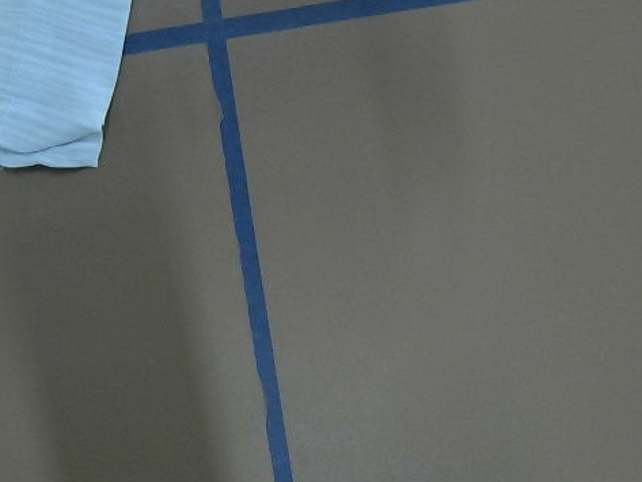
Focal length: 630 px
**What's the depth to point <166, 447> in inches?**
about 13.0 inches

**How long would a straight line from point <606, 436> to point <166, 477> be in inches?**
about 9.3 inches

**distance camera point <107, 401>
Measure in inches.**
about 12.9 inches

**Measure point <192, 326> to point <166, 447>, straight line. Measure in inches.**
about 2.6 inches

**How far apart are point <107, 401> and point <326, 59> in real space, point to point in inches?**
about 8.3 inches

**distance from camera to point <606, 436> in inches?**
about 13.4 inches

